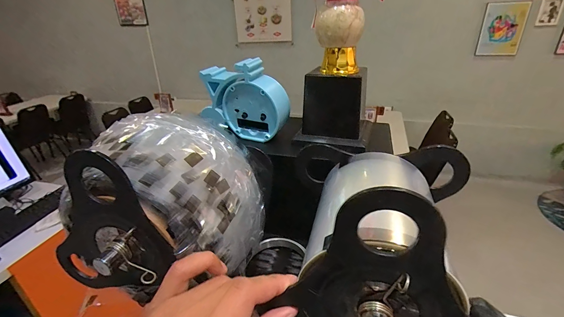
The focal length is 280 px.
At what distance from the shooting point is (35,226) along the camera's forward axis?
1100 mm

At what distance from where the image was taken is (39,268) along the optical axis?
1.014 metres

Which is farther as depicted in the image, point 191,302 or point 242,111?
point 242,111

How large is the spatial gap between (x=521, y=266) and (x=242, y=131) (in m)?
2.381

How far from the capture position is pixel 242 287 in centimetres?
18.1

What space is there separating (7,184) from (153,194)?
1.437m

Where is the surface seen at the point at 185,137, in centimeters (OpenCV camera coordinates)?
(-8.3, -1.8, 24.2)

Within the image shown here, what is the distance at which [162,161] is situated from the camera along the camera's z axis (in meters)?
0.225

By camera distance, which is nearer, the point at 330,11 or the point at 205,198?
the point at 205,198

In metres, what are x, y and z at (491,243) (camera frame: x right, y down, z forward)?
(1.576, 0.641, 2.113)

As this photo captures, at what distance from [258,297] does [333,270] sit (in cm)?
5.1

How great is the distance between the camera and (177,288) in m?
0.197

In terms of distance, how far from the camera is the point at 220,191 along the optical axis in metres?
0.239

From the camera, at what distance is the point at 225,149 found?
0.256 m

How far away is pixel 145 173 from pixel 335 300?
168 millimetres

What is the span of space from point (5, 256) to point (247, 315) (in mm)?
1315

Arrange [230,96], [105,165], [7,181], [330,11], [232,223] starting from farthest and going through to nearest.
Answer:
[7,181] > [230,96] > [330,11] > [232,223] > [105,165]

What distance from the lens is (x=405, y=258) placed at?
162 millimetres

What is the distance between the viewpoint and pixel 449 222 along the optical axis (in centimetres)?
226.3

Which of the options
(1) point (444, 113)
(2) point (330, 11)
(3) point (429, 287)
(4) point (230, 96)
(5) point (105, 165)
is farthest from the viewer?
(1) point (444, 113)

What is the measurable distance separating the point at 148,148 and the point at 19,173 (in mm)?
1432

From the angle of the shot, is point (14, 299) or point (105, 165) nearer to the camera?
point (105, 165)

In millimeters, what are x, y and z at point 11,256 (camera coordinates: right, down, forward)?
(-995, 361, 1034)
